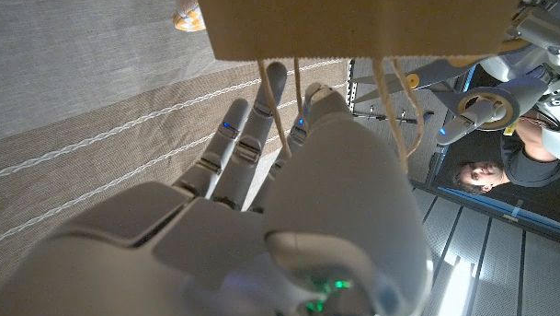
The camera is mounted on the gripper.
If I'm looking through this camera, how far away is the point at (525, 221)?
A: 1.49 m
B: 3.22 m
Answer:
A
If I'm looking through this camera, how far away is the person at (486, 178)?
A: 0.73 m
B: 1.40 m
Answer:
B
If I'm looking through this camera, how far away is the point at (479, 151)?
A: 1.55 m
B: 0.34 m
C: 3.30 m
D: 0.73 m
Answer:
A
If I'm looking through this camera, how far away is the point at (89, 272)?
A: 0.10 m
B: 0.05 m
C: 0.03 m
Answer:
B
